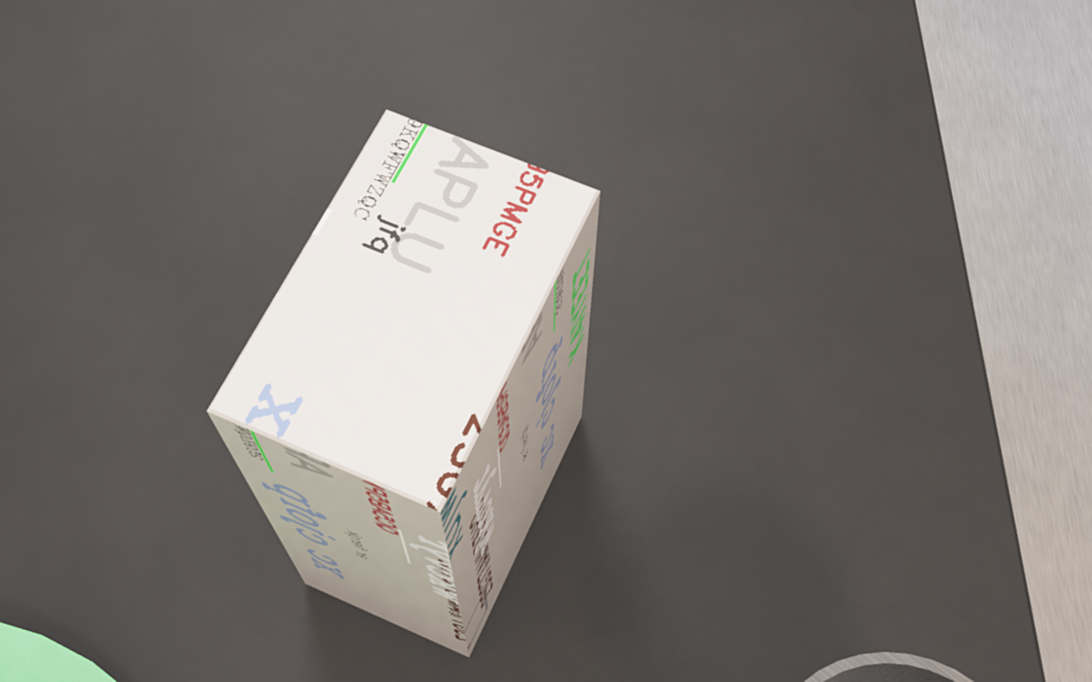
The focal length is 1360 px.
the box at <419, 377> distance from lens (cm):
33
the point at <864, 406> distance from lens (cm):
50
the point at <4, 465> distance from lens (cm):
49
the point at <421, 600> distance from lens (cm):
41
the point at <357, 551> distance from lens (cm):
39
